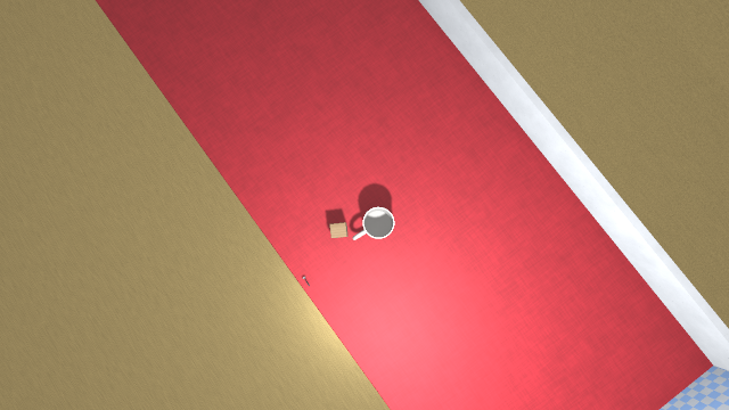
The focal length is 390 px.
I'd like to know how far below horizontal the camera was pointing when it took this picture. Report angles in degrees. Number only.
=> 85
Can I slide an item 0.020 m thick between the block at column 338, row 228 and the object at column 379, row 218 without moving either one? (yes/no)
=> No.
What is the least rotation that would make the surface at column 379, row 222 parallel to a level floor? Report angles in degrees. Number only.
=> 0
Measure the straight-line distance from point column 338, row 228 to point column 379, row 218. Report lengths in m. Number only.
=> 0.119
